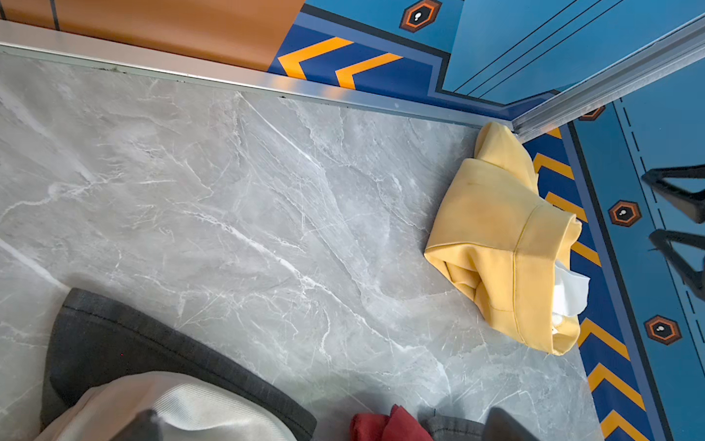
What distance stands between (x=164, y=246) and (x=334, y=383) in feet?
0.677

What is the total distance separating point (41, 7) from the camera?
0.262m

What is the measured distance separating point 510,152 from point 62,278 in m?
0.570

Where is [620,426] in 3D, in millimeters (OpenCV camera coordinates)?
(506, 368, 653)

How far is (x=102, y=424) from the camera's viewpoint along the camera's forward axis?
0.177 meters

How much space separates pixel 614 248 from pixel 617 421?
1.018 feet

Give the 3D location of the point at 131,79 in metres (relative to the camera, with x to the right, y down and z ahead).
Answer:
(-0.201, -0.119, 0.289)

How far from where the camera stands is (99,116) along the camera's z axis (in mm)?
266

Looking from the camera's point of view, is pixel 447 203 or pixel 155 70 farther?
pixel 447 203

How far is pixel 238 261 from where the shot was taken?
304 millimetres

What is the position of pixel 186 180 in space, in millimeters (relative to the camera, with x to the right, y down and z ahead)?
(-155, -34, 295)

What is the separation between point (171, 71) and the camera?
31.9 cm

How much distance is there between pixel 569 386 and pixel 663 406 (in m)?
0.172

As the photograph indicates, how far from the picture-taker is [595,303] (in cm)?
68.4

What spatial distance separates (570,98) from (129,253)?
30.54 inches

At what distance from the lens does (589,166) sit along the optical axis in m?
0.689

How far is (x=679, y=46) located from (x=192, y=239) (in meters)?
0.756

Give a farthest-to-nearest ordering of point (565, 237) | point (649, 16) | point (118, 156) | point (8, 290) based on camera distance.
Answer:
point (649, 16)
point (565, 237)
point (118, 156)
point (8, 290)

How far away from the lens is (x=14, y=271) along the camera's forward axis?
208 mm

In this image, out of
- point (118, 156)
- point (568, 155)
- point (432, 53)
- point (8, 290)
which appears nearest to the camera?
point (8, 290)

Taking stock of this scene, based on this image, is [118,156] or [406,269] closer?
[118,156]

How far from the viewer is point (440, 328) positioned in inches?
17.38

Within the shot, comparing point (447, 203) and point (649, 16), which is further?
point (649, 16)
